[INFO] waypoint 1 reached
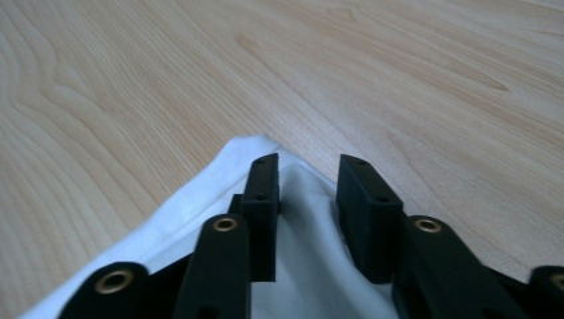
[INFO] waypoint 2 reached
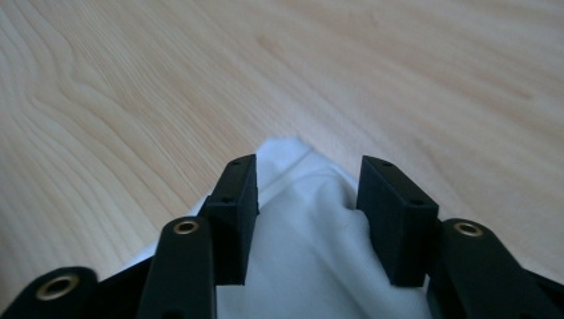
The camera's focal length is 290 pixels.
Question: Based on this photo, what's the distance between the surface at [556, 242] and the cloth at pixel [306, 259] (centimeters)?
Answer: 9.8 cm.

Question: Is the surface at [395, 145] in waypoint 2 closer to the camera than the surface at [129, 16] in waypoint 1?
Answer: Yes.

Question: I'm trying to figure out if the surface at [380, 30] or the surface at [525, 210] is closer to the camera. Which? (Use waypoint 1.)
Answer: The surface at [525, 210].

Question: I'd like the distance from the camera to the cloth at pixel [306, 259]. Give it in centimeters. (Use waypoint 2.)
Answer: 9.5 cm.

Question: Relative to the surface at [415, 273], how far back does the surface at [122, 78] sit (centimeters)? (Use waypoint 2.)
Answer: 11.0 cm.

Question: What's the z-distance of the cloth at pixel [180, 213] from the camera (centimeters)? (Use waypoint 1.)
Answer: 11.3 cm.

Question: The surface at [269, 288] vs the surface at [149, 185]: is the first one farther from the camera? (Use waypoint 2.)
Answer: No.

